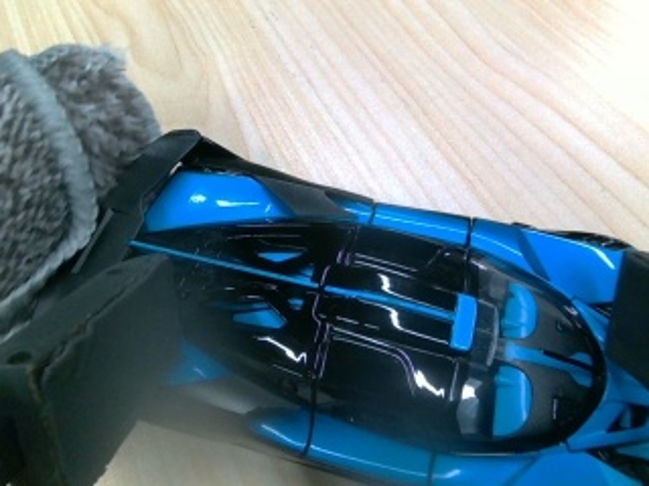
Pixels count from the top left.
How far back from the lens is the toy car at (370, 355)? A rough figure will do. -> Roughly 9 centimetres
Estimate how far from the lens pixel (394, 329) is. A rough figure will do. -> Roughly 9 centimetres
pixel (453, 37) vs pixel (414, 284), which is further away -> Pixel (453, 37)
